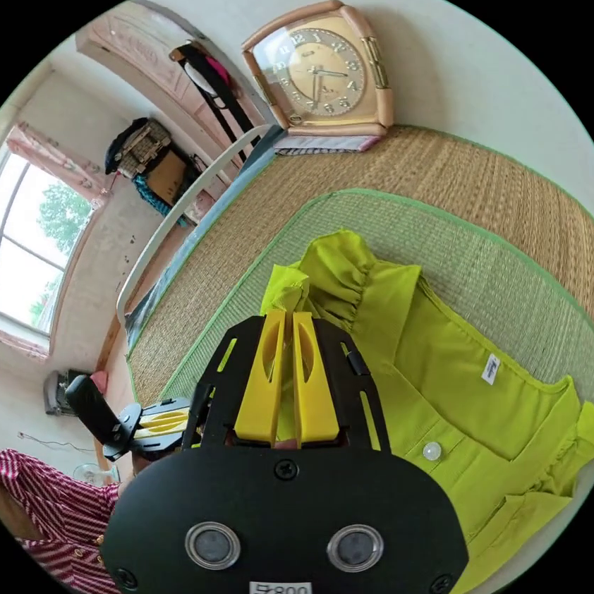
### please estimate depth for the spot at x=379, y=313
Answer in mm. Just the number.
215

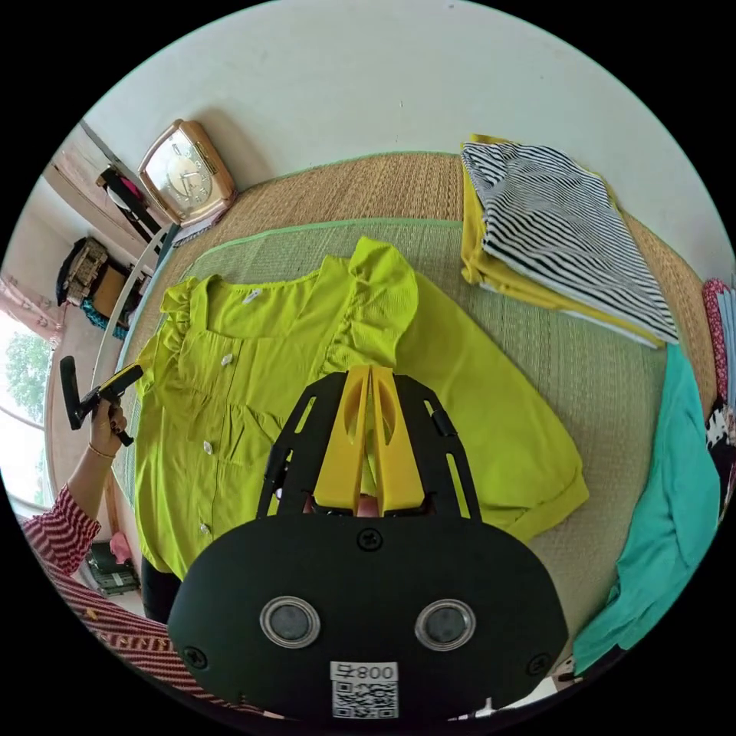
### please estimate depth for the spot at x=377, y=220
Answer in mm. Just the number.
278

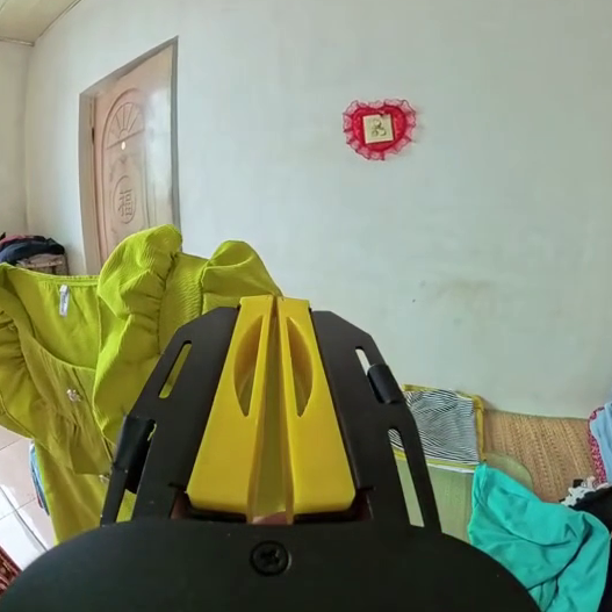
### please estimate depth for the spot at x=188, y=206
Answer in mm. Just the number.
2311

